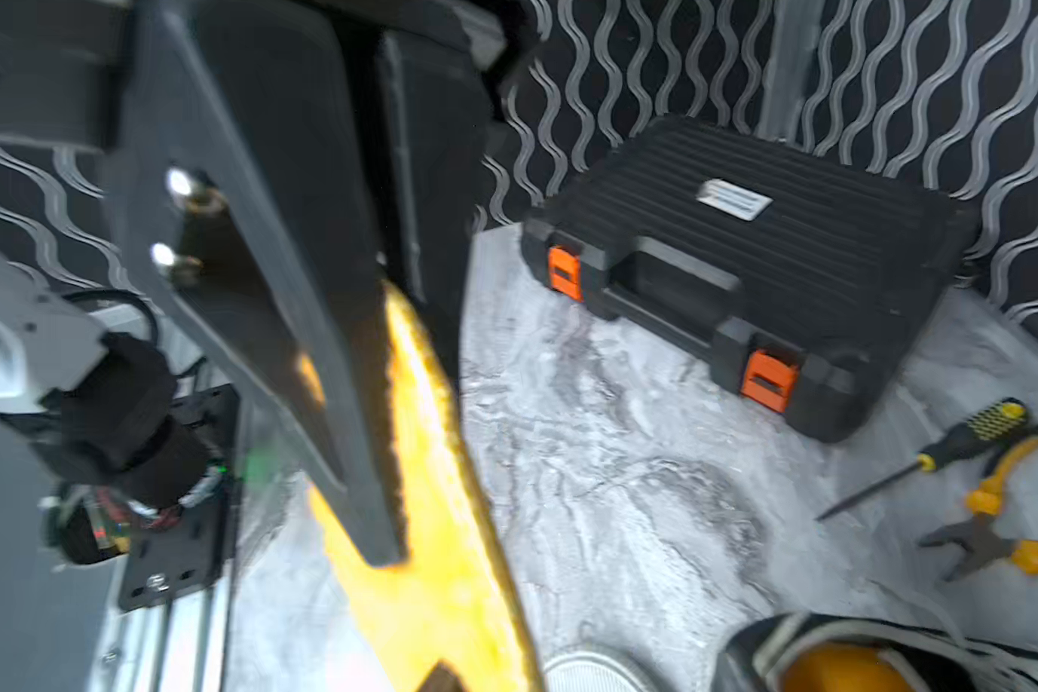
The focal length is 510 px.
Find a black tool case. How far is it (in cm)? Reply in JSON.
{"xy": [746, 267], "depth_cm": 45.2}
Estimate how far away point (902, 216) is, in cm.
47.9
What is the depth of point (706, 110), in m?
0.72
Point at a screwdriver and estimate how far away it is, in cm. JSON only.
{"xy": [933, 459], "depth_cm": 39.6}
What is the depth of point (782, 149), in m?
0.57
